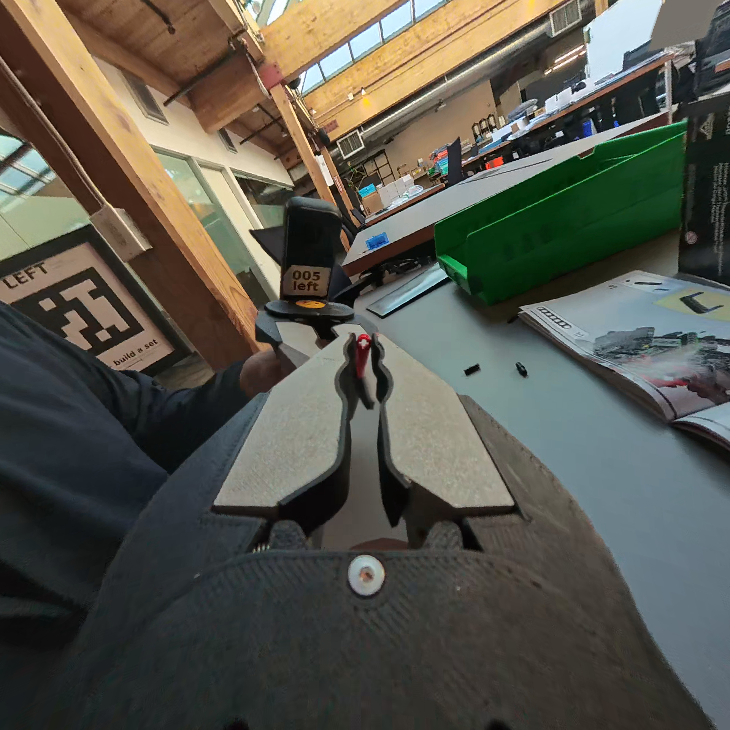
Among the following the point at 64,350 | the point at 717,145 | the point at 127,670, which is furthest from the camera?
the point at 64,350

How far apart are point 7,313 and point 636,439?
20.64 inches

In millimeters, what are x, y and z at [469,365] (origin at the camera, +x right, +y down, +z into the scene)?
(111, 0, 324)

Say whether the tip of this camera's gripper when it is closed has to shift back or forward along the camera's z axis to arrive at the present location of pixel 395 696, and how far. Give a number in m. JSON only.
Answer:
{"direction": "back", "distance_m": 0.114}

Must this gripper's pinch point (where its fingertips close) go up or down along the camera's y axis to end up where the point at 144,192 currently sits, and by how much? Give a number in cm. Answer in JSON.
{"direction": "up", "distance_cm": 41.4}

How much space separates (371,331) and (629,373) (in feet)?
0.58

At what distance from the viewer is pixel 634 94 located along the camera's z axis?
2447mm

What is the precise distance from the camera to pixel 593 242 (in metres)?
0.38

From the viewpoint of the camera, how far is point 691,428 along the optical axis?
16.8 cm

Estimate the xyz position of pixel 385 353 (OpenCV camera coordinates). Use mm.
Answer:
(8, -4, 117)

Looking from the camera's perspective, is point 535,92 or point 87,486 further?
point 535,92

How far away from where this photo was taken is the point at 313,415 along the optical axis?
0.287 feet

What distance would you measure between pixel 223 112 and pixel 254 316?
209.38 inches

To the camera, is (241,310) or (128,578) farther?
(241,310)

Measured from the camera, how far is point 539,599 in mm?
47

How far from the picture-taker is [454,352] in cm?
36.0

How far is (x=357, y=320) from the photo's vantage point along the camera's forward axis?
25.5 cm

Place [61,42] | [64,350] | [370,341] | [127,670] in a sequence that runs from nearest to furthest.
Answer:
1. [127,670]
2. [370,341]
3. [64,350]
4. [61,42]

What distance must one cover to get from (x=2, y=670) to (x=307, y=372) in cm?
23.2

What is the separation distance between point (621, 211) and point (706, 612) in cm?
40.0

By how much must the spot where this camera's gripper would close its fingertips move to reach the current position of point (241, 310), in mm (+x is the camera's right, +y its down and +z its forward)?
(-385, -155, 803)

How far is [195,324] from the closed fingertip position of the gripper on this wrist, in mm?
911

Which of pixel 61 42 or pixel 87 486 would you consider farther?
pixel 61 42

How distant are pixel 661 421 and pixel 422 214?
1003 millimetres

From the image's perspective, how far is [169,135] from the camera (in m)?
3.65

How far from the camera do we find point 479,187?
3.339ft

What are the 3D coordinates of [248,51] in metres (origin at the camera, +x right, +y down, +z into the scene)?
(-1.519, -4.082, 3.993)
